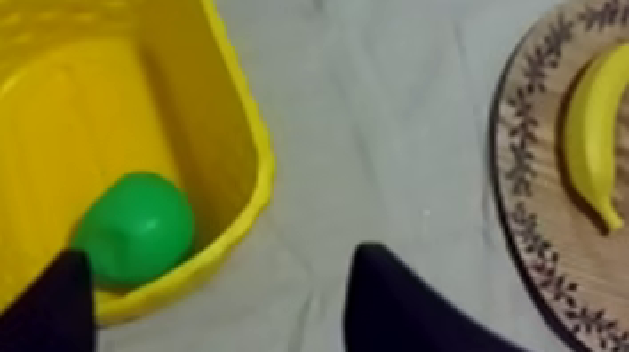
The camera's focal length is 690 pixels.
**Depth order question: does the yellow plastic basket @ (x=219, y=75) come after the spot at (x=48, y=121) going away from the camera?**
Nope

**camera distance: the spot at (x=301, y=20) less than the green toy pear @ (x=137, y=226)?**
Nope

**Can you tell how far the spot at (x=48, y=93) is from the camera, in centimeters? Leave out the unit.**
47.0

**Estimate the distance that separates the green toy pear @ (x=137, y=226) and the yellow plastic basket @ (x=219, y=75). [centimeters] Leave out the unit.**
9.7

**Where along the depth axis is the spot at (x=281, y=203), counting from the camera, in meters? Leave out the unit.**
0.461

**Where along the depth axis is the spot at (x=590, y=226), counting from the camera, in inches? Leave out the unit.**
18.5

